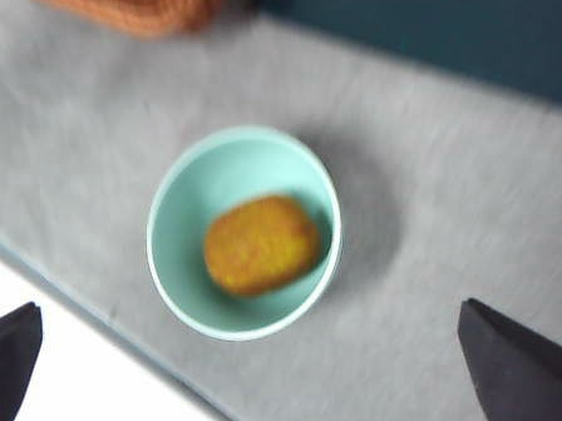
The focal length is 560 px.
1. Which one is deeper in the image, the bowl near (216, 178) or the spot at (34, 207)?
spot at (34, 207)
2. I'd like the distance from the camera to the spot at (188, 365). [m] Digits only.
0.372
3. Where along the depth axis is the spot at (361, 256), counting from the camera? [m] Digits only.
0.347
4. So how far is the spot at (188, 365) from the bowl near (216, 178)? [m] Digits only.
0.124
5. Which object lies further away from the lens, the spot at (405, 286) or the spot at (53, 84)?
spot at (53, 84)
